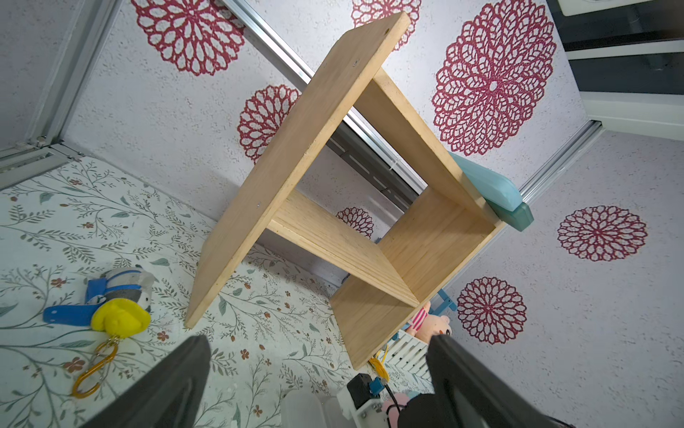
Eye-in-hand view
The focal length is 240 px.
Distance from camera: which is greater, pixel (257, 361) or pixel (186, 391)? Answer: pixel (257, 361)
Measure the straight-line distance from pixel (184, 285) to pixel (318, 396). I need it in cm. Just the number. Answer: 29.9
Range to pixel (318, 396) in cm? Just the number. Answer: 42.5
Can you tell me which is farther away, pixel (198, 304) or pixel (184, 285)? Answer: pixel (184, 285)
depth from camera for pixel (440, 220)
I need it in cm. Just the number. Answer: 55.0
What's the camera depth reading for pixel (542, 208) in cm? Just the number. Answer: 82.7
